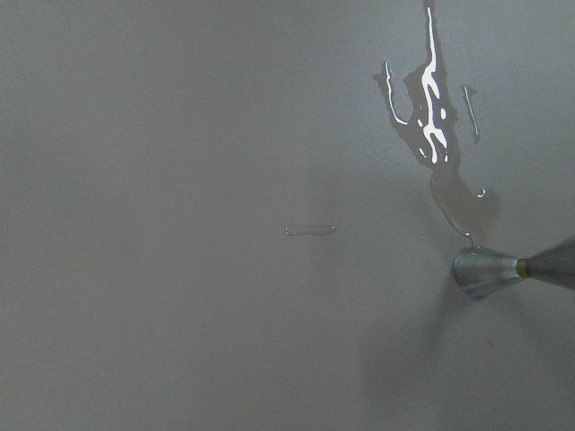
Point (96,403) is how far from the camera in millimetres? 249mm
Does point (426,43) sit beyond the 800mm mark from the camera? no
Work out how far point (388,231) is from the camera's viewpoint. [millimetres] 318mm
